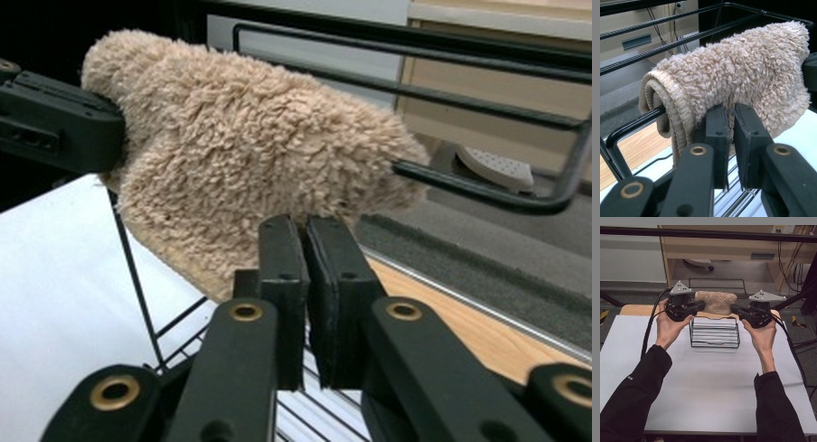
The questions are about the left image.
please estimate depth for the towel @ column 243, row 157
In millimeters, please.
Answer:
around 137 mm
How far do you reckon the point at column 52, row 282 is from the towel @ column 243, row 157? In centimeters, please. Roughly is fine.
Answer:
around 39 cm
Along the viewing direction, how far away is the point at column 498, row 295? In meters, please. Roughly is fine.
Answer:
around 1.25 m
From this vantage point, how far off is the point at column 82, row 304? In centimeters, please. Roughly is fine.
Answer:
around 40 cm
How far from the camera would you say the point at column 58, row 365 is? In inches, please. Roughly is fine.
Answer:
around 13 in
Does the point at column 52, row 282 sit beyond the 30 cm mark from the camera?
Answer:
yes
